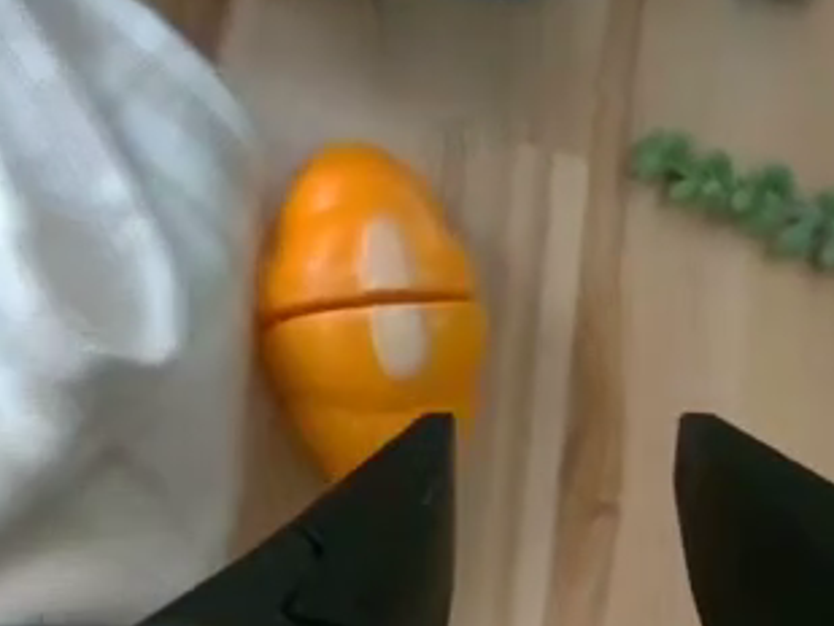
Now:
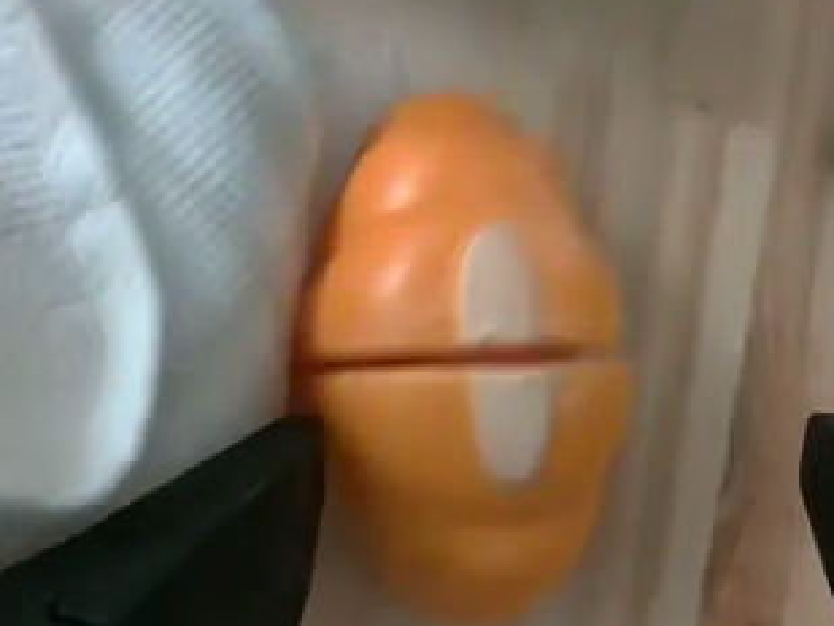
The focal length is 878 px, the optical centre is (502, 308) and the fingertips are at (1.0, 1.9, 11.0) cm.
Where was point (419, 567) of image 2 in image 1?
[350, 446]
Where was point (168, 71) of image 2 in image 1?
[168, 133]
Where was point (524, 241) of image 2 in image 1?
[404, 228]
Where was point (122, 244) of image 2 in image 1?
[149, 235]
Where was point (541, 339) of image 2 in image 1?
[416, 286]
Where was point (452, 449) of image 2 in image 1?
[362, 360]
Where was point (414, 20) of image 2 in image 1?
[324, 91]
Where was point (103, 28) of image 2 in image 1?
[126, 108]
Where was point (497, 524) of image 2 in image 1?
[398, 411]
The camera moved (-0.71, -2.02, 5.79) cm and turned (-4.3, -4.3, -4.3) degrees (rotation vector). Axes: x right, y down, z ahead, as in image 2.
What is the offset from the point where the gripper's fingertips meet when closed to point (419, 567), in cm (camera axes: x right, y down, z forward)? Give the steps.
Match in image 1: (350, 446)
Lens distortion: small
Without the rotation = (350, 446) rotated by (4.3, 4.3, 4.3) degrees = (411, 369)
Parallax in y = 369 - 567 = -198 px
Pixels from centre = 369 - 308 = 61 px
Depth = (focal length * move down - pixels from centre * move ahead) / parallax = (878 * (-2.02) - 61 * 5.79) / (-198) = (-1773.56 - 353.19) / (-198) = -2126.75 / (-198) = 10.7 cm
Right of the camera = (x - centre x) * depth / focal length = (419 - 502) * 10.7 / 878 = -1.0 cm
Down from the camera = (y - centre y) * depth / focal length = (567 - 308) * 10.7 / 878 = 3.2 cm
Offset = (right, down, depth) - fingertips = (-1.0, 3.2, 10.7) - (1.0, 1.9, 11.0) = (-2.0, 1.3, -0.3) cm
Between the fingers? maybe
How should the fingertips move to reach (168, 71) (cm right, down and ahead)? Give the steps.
Match in image 1: (168, 133)
Lens distortion: small
Without the rotation = (168, 133) rotated by (4.3, 4.3, 4.3) degrees = (252, 46)
Parallax in x = 252 - 168 = 84 px
Pixels from centre = 252 - 502 = -250 px
Depth = (focal length * move right - pixels from centre * move ahead) / parallax = (878 * (-0.71) - (-250) * 5.79) / 84 = (-623.38 - (-1447.5)) / 84 = 824.12 / 84 = 9.8 cm
Right of the camera = (x - centre x) * depth / focal length = (168 - 502) * 9.8 / 878 = -3.7 cm
Down from the camera = (y - centre y) * depth / focal length = (71 - 308) * 9.8 / 878 = -2.6 cm
Offset = (right, down, depth) - fingertips = (-3.7, -2.6, 9.8) - (1.0, 1.9, 11.0) = (-4.7, -4.5, -1.2) cm
Between the fingers? no
